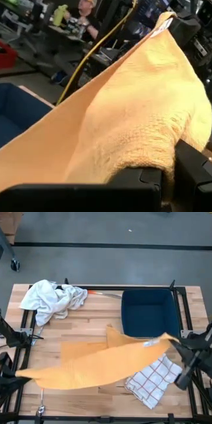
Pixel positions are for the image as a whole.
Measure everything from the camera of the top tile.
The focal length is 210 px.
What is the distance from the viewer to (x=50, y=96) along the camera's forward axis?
2663 mm

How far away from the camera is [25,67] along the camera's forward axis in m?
3.03

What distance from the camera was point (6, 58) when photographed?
2.70 m

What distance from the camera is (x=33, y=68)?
121.91 inches

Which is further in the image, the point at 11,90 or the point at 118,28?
the point at 118,28

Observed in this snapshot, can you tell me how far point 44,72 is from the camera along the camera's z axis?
3.11 m

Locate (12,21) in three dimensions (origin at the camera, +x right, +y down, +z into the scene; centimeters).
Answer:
(-135.4, -123.3, 335.0)

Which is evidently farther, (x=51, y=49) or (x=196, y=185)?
(x=51, y=49)

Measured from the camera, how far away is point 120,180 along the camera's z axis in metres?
0.06

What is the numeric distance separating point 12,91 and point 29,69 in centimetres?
231.6

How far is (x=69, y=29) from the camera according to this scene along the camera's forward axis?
2.34 m

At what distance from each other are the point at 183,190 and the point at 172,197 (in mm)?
15

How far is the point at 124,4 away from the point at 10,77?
1851 millimetres

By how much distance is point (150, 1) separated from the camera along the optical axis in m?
1.29

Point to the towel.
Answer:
(151, 159)

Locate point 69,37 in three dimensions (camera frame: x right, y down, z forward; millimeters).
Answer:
(-358, -683, 2200)

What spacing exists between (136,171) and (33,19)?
246.3 centimetres

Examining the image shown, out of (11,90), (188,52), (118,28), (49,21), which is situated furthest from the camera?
(49,21)
